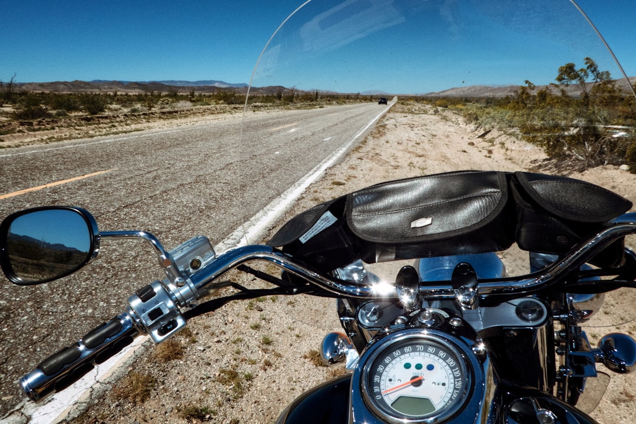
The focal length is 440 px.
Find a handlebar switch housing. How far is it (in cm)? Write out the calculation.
Location: (156, 312)
Opposite edges: (139, 289), (172, 335)
Span in the image = sqrt((172 - 139)^2 + (335 - 289)^2) = 57 px
True span: about 6.0 cm
Depth = focal length * true span / span in the image = 440 * 6.0 / 57 = 46.3 cm
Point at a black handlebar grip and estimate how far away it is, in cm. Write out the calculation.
Location: (79, 358)
Opposite edges: (25, 392), (132, 323)
Span in the image = sqrt((132 - 25)^2 + (392 - 323)^2) = 127 px
True span: about 12.8 cm
Depth = focal length * true span / span in the image = 440 * 12.8 / 127 = 44.3 cm
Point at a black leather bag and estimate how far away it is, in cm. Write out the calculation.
Location: (453, 219)
Opposite edges: (270, 242), (630, 206)
Span in the image = sqrt((630 - 270)^2 + (242 - 206)^2) = 362 px
True span: about 45.6 cm
Depth = focal length * true span / span in the image = 440 * 45.6 / 362 = 55.4 cm
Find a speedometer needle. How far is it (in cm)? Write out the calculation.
Location: (403, 384)
Opposite edges: (382, 393), (421, 377)
Span in the image = sqrt((421 - 382)^2 + (393 - 377)^2) = 42 px
True span: about 4.2 cm
Depth = focal length * true span / span in the image = 440 * 4.2 / 42 = 44.0 cm
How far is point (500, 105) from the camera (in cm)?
62.9
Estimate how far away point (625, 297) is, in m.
0.633
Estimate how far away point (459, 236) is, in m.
0.536
